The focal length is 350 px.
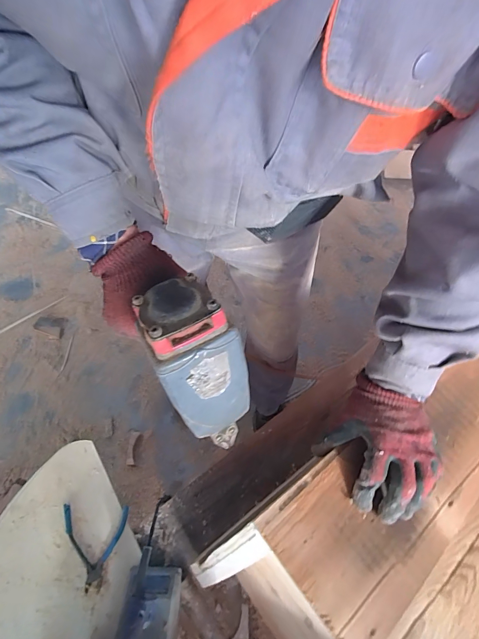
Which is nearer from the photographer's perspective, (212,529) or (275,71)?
(275,71)

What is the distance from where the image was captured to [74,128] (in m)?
0.311

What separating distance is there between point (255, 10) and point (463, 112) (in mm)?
166

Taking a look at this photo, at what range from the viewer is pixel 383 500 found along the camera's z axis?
15.46 inches

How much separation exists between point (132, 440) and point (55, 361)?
41.1cm

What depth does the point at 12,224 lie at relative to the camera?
1.519m

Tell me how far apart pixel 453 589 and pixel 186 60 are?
536 mm

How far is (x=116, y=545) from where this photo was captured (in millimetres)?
572

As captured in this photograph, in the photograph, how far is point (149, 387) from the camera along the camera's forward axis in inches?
49.11

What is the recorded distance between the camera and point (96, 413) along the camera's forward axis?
1187 millimetres

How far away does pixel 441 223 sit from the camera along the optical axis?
0.304 metres

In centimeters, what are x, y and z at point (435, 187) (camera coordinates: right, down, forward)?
(17.0, -11.5, 30.0)

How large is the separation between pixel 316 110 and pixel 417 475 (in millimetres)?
381

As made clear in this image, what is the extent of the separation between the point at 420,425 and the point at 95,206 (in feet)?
1.423

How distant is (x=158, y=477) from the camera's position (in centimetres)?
108.5

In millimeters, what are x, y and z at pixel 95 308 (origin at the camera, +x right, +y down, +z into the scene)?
(-578, -43, 1387)

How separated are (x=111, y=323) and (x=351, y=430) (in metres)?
0.314

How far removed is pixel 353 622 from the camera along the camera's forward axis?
356 millimetres

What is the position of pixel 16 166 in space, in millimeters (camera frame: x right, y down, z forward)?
(-199, -136, 308)

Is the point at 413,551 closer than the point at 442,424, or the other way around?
the point at 413,551

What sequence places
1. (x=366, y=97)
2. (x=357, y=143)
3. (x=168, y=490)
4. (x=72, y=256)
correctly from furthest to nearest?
(x=72, y=256) → (x=168, y=490) → (x=357, y=143) → (x=366, y=97)

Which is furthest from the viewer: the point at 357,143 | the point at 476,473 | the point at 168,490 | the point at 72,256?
the point at 72,256

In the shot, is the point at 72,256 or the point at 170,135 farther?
the point at 72,256
